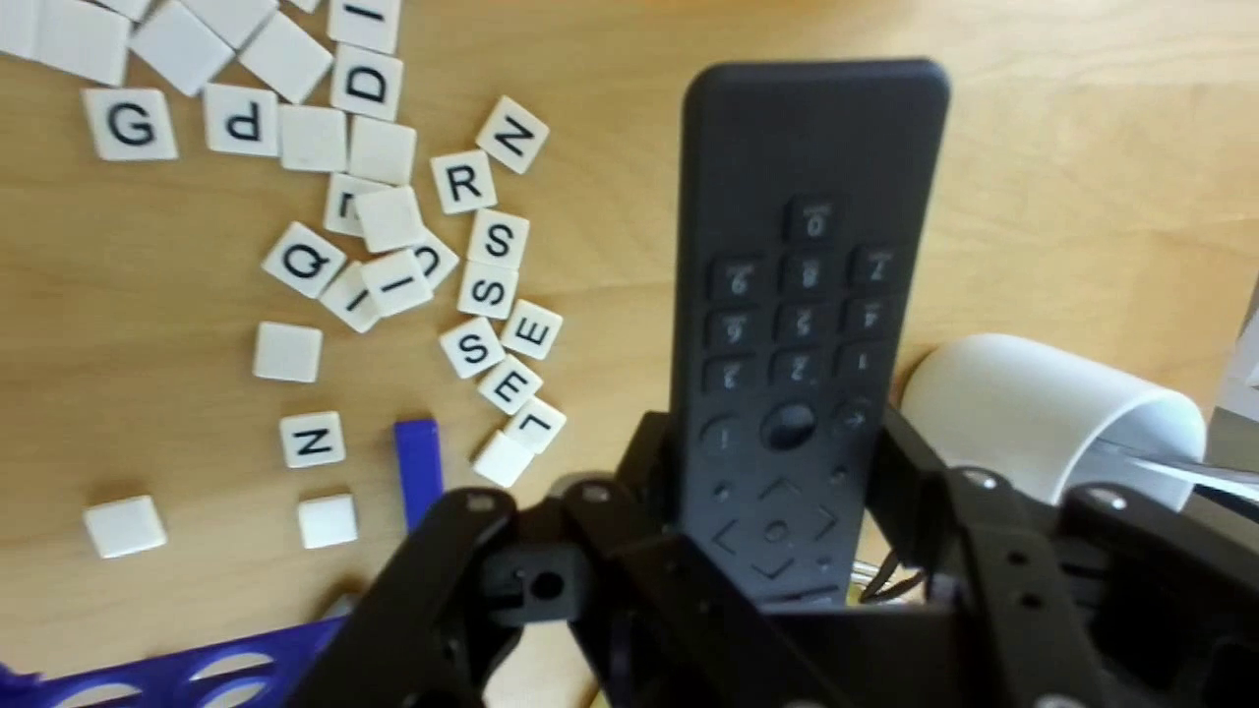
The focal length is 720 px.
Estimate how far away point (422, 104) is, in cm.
23.8
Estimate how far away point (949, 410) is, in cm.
32.5
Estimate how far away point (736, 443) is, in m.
0.141
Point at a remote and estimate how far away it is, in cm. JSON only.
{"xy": [803, 147], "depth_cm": 11.8}
